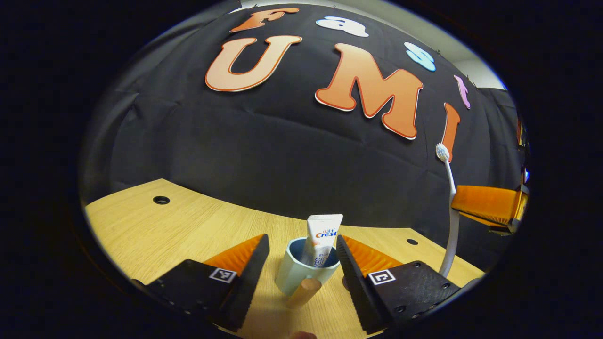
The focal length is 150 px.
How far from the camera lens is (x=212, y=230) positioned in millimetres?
318

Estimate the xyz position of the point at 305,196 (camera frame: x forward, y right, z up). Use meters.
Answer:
(0.497, 0.014, -0.087)

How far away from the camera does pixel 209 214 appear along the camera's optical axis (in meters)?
0.381

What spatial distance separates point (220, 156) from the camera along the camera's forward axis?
43.8 cm

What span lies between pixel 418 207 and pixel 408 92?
0.554 m

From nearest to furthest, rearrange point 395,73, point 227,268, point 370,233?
point 227,268, point 395,73, point 370,233

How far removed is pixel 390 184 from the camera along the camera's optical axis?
1.564 ft

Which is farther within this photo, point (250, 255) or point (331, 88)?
point (331, 88)

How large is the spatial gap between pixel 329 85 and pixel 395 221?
646mm

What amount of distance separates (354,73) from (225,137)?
0.471 metres

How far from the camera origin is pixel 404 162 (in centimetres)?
45.6

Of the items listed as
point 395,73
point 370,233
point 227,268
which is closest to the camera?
point 227,268

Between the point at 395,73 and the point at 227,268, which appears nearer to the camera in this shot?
the point at 227,268

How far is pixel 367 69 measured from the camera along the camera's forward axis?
349 millimetres

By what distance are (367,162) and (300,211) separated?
0.300m

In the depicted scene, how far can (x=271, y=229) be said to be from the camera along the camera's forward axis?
0.415m

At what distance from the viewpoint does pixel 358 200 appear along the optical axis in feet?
1.635

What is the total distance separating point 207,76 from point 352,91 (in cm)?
50.5

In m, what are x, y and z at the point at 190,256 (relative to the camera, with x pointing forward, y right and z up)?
(0.199, -0.230, -0.195)

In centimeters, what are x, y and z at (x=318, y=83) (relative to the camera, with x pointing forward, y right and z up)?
(37.2, 5.2, 30.5)

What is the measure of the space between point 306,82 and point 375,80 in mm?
231

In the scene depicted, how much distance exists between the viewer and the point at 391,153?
17.89 inches

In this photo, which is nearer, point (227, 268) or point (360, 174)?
point (227, 268)
